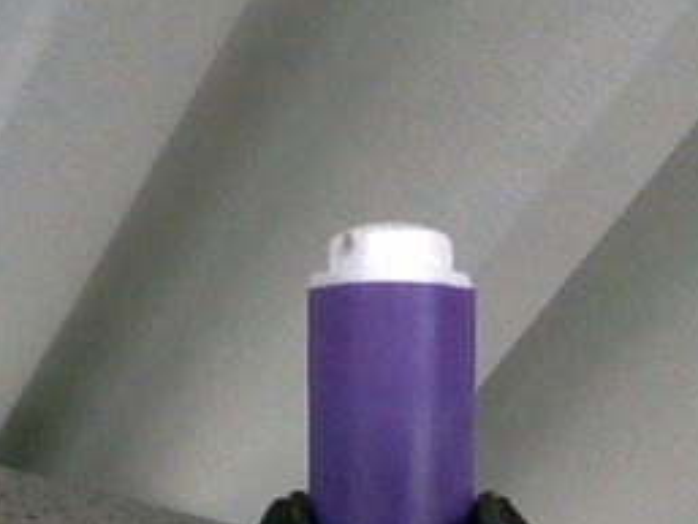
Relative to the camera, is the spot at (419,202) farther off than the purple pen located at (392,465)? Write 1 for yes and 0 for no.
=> 1
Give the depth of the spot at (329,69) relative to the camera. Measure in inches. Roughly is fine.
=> I'd say 14 in.
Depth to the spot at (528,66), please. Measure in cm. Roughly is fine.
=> It's roughly 33 cm from the lens.
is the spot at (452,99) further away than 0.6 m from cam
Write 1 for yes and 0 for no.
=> 0
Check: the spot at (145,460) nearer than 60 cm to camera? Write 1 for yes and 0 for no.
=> 1
